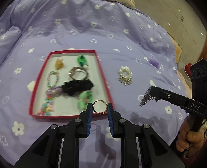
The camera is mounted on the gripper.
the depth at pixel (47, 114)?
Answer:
6.1 in
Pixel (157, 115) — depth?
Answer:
8.1 in
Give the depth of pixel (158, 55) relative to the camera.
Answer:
22.8 in
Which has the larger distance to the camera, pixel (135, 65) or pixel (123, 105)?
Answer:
pixel (135, 65)
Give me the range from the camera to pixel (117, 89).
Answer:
10.2 in
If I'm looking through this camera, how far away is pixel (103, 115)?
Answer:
7.3 in
